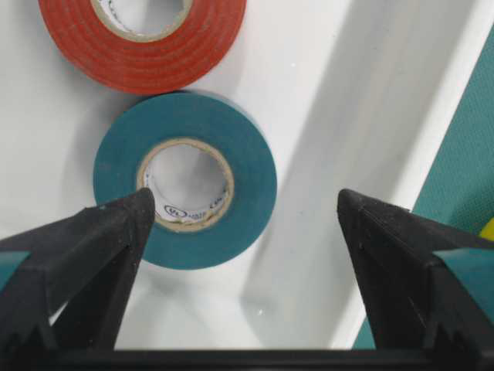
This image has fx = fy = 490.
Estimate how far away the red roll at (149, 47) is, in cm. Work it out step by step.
Actual size ≈ 6.2 cm
Edges: (58, 47), (229, 47)
Size in the image = 229 − 58 = 171 px
Depth = focal length × actual size / size in the image = 490 × 6.2 / 171 = 17.8 cm
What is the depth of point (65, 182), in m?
0.21
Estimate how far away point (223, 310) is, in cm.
21.5
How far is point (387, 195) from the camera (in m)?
0.17
